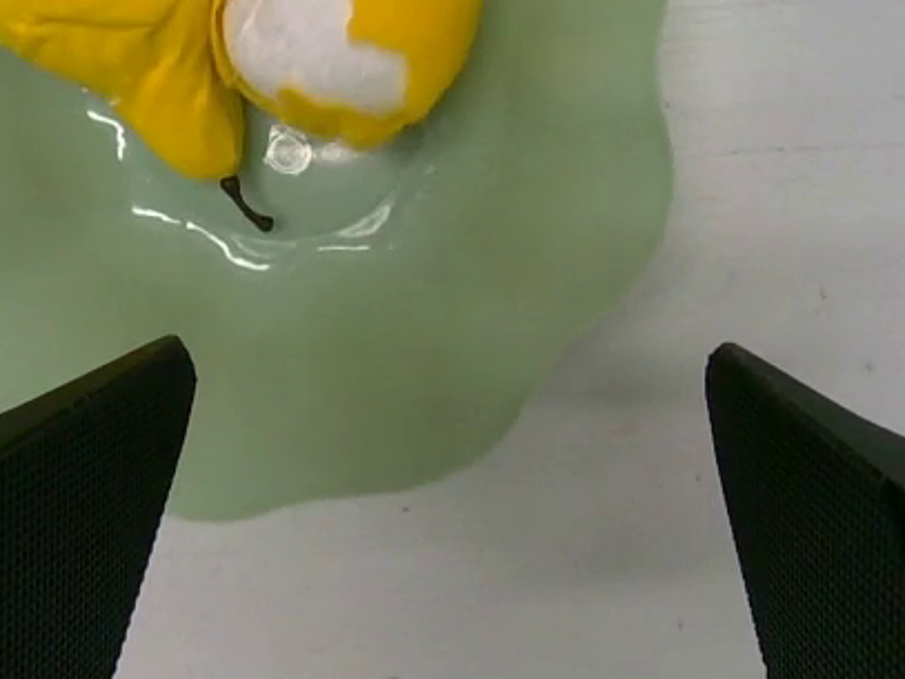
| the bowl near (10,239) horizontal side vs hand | left |
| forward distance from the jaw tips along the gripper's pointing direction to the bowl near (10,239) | 83 millimeters |
